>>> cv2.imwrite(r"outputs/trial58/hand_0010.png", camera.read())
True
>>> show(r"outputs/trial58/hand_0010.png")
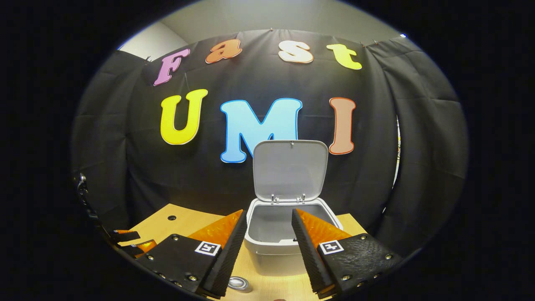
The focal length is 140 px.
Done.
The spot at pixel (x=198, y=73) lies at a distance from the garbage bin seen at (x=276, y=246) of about 0.816 m.
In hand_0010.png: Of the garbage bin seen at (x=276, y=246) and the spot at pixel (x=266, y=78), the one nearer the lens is the garbage bin seen at (x=276, y=246).
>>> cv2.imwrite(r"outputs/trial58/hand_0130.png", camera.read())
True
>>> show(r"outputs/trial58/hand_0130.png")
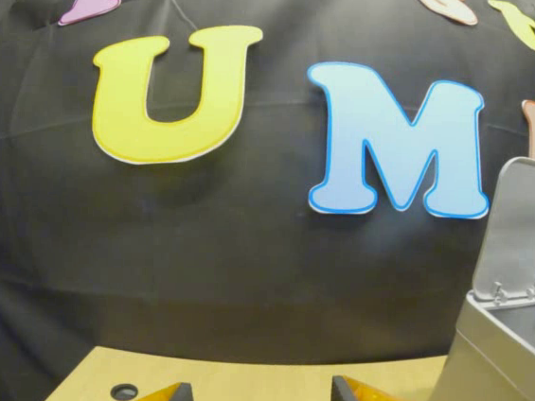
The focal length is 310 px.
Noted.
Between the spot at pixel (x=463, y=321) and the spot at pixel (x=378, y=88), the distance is 0.480 m.
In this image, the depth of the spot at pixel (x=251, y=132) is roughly 0.537 m.
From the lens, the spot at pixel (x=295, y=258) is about 0.542 m away.
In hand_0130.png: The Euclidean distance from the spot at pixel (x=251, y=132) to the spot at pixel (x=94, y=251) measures 0.408 m.
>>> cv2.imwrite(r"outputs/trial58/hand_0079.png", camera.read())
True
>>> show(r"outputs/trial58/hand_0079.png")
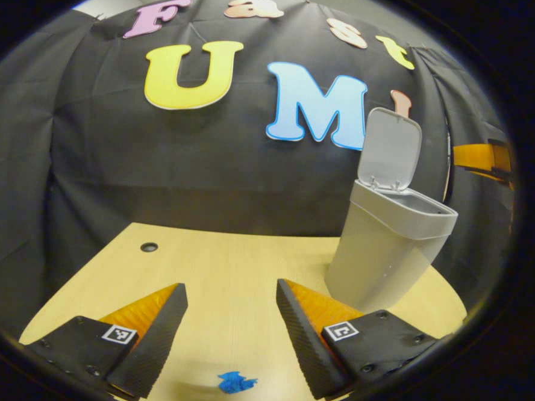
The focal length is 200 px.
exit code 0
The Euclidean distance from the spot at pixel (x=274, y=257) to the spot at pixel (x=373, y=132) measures 0.480 m.
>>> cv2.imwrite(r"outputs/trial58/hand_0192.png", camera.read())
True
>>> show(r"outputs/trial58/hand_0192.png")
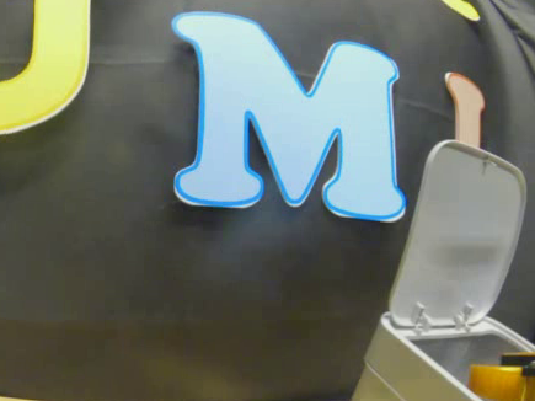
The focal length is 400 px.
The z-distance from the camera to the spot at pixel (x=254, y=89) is 0.565 m.
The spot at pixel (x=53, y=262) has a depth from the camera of 0.462 m.
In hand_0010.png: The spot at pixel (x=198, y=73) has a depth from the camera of 0.490 m.
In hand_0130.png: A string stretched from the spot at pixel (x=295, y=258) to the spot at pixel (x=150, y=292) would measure 0.294 m.
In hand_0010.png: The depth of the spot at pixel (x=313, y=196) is 0.345 m.
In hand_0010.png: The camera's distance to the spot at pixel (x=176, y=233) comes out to 0.390 m.
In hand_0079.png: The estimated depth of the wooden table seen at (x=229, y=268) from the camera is 0.489 m.
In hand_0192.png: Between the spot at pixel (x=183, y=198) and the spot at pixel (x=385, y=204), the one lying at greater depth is the spot at pixel (x=385, y=204).
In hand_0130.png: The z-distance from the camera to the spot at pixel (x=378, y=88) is 0.532 m.
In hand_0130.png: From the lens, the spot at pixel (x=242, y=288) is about 0.542 m away.
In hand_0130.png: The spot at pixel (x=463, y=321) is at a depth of 0.286 m.
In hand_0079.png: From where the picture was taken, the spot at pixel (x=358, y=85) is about 0.557 m away.
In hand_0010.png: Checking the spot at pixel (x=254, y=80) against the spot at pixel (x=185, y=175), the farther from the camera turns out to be the spot at pixel (x=185, y=175).
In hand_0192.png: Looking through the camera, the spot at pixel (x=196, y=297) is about 0.542 m away.
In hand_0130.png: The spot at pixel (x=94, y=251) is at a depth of 0.541 m.
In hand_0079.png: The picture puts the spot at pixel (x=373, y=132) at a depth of 0.379 m.
